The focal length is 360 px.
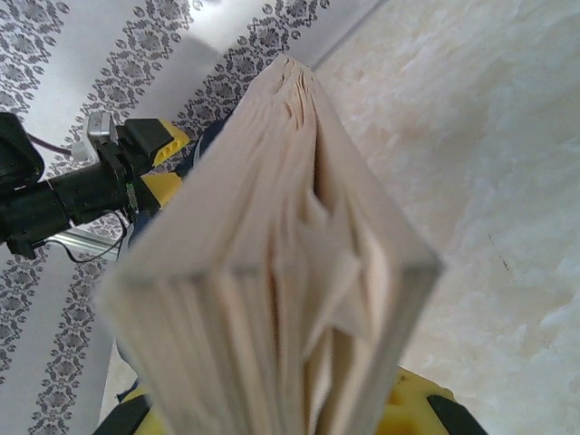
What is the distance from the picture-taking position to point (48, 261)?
83.8 centimetres

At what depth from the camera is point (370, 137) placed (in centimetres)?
40.1

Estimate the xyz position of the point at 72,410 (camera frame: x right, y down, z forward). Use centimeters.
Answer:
(-45.5, 39.4, 73.5)

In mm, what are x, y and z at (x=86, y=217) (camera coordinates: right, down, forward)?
(-214, -5, 372)

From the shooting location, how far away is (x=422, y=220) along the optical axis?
0.32 meters

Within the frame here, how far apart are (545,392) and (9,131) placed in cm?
47.8

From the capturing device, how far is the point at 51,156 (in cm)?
69.1

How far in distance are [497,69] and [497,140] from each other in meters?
0.07

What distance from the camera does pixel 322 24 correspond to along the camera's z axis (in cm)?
52.3

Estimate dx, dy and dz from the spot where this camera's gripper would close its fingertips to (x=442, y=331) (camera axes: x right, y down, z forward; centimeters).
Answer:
(11.6, 4.9, 17.8)

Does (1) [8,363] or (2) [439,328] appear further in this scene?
(1) [8,363]

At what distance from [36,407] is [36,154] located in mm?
609

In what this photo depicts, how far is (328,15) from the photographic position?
515mm

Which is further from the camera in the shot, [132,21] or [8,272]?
[8,272]

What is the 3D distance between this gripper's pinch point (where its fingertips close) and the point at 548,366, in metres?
0.21

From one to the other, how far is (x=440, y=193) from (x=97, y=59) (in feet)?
1.75

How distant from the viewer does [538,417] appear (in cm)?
21.2

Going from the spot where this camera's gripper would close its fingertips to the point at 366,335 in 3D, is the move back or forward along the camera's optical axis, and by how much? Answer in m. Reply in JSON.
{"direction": "back", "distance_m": 0.031}

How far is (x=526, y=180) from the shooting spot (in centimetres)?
26.2

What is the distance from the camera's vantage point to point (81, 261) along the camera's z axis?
889 mm

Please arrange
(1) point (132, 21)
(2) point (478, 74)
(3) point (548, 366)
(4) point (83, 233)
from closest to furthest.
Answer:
(3) point (548, 366) → (2) point (478, 74) → (1) point (132, 21) → (4) point (83, 233)

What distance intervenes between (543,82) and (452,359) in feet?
0.74

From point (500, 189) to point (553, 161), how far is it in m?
0.04

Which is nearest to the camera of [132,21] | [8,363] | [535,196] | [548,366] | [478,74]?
[548,366]

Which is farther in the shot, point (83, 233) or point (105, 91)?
point (83, 233)

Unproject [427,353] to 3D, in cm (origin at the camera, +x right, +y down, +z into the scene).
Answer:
(10.6, 10.2, 27.4)

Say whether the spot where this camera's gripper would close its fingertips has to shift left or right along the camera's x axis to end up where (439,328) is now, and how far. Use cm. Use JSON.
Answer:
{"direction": "right", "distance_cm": 11.4}
